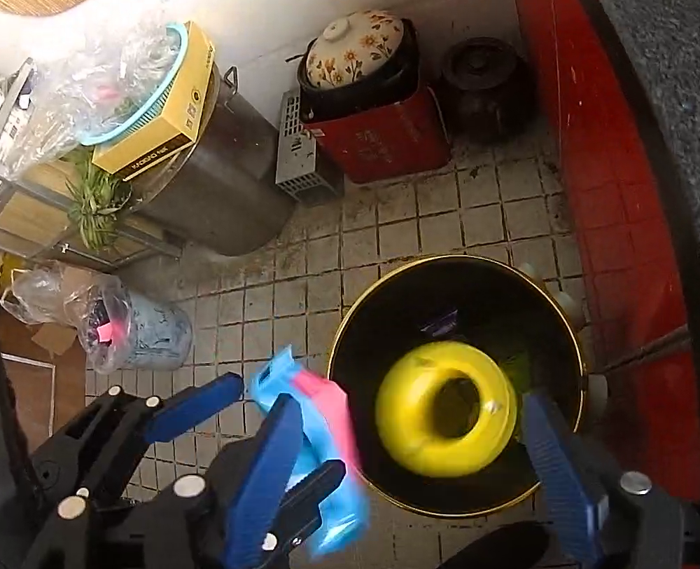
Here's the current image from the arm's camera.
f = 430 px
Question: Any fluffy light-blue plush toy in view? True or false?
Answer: false

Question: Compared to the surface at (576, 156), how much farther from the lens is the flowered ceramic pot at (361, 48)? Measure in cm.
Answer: 23.0 cm

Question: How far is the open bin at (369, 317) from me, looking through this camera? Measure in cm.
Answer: 44.3 cm

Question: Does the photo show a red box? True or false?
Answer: true

